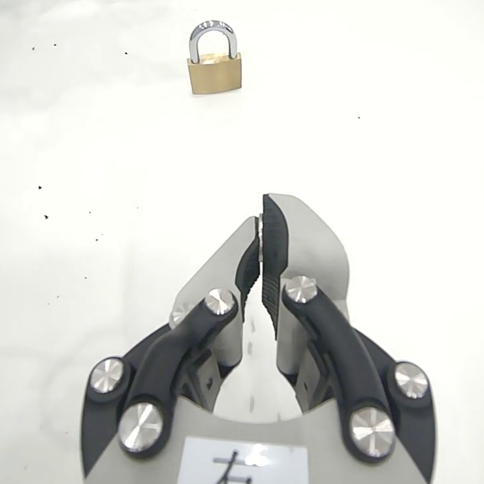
**Please work out how wide the brass padlock located at (211, 72) is. Give it in m.**
It's about 0.042m across.

**Can you tell how far the silver shackle located at (203, 27) is from the camera in m?**
The depth is 0.238m.

